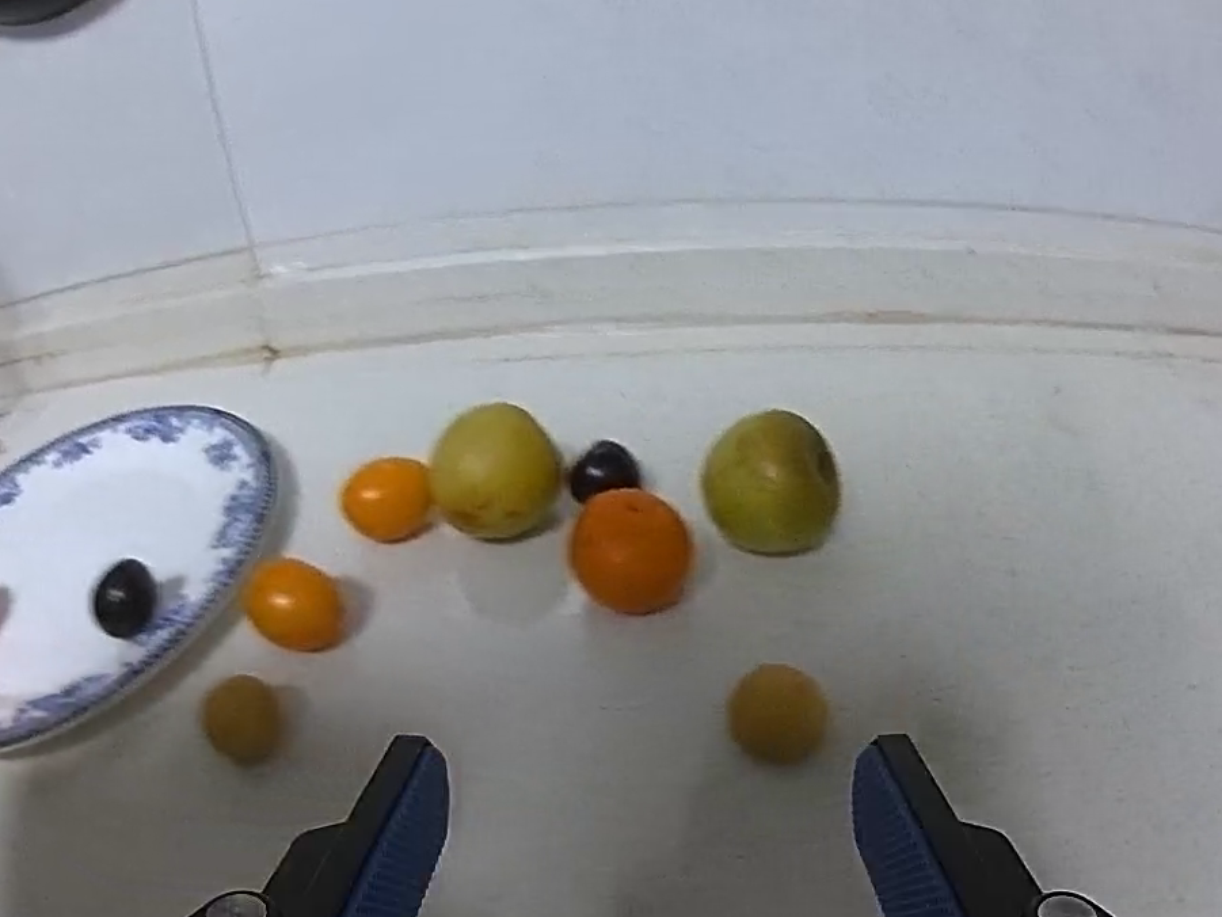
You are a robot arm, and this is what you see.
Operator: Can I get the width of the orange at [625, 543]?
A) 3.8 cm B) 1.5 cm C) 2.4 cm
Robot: A) 3.8 cm
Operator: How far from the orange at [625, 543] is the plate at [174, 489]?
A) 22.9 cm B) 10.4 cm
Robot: A) 22.9 cm
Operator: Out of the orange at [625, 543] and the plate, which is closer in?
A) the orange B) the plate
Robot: A) the orange
